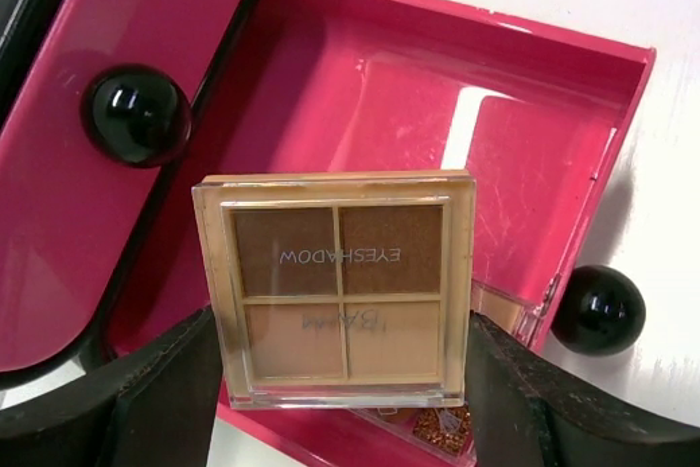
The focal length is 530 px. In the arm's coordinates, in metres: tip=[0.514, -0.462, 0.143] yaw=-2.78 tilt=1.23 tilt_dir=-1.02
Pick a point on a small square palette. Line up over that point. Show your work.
Small square palette: at (337, 271)
Going straight down, the gripper lands at: (347, 323)
Error right in the image: about 0.010 m
Error up in the image: about 0.009 m
Image right, in the arm's axes = (cos(yaw), sin(yaw)) = (cos(-2.78), sin(-2.78)) = (-0.935, -0.354)
Image up, in the arm's axes = (-sin(yaw), cos(yaw)) = (0.354, -0.935)
Move = error right * image right + error up * image up = 0.010 * (-0.935, -0.354) + 0.009 * (0.354, -0.935) = (-0.006, -0.012) m
Target = tip + move = (0.514, -0.462) + (-0.006, -0.012) = (0.508, -0.474) m
Length of the move = sqrt((-0.006)^2 + (-0.012)^2) = 0.013 m
Lined up already (within 0.02 m)? 0.013 < 0.02, so yes
